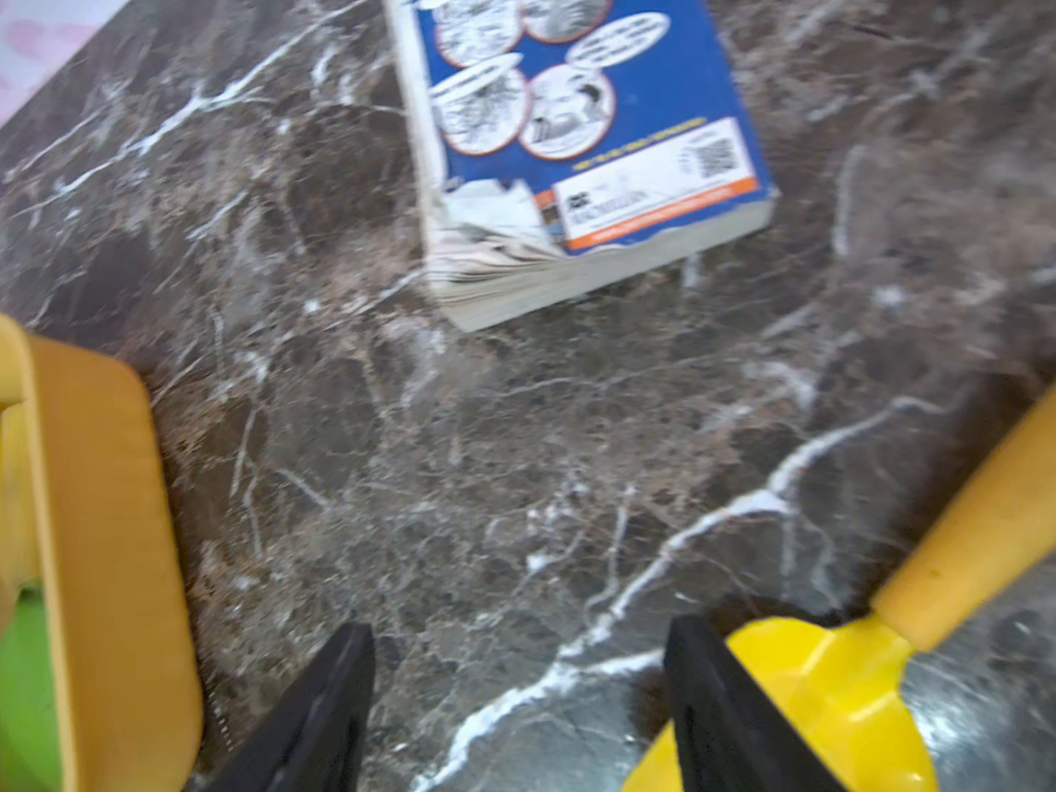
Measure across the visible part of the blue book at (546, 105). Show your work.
Physical size ≈ 12.8 cm
Opposite edges: (409, 128), (729, 75)
Size in pixels = √((729 - 409)² + (128 - 75)²) = 324 px
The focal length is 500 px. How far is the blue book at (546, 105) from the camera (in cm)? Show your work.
Distance from the camera = focal length · physical size / size in pixels = 500 · 12.8 / 324 = 19.8 cm
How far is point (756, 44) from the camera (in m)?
0.206
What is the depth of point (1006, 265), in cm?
16.8
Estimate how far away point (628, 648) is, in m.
0.186
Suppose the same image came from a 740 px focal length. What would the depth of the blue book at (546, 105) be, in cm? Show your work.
Distance from the camera = focal length · physical size / size in pixels = 740 · 12.8 / 324 = 29.2 cm
